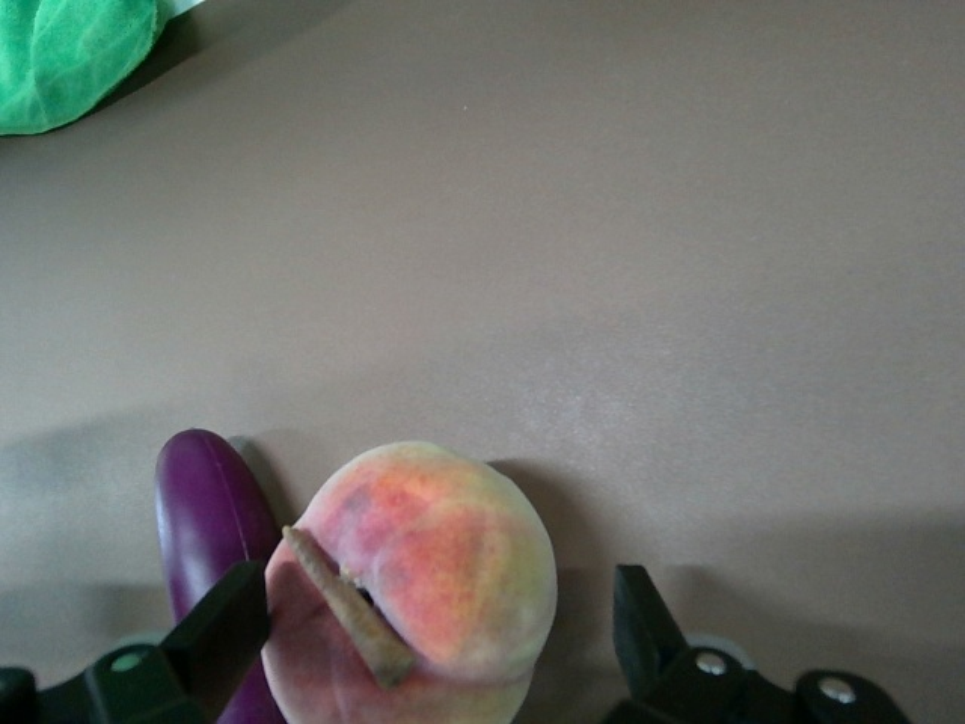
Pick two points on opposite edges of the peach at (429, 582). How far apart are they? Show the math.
Physical span ≈ 7.4 cm
Edges: (267, 582), (555, 582)
Span in pixels = 555 - 267 = 288 px
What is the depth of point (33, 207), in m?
0.358
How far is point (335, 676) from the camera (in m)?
0.133
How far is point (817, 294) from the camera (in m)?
0.163
